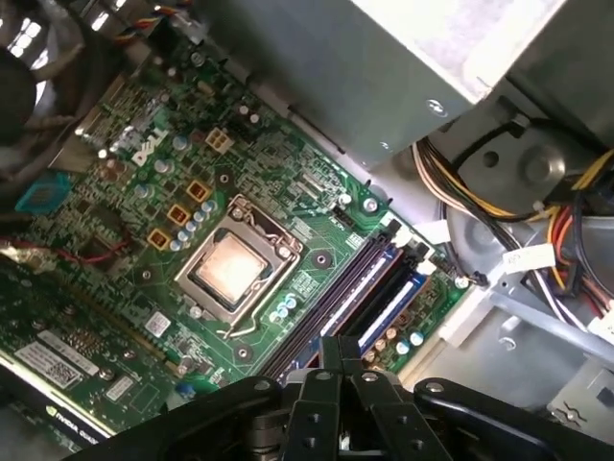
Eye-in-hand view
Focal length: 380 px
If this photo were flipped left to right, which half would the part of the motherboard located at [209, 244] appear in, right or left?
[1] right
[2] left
[1] right
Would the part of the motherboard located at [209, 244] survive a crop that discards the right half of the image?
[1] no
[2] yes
[2] yes
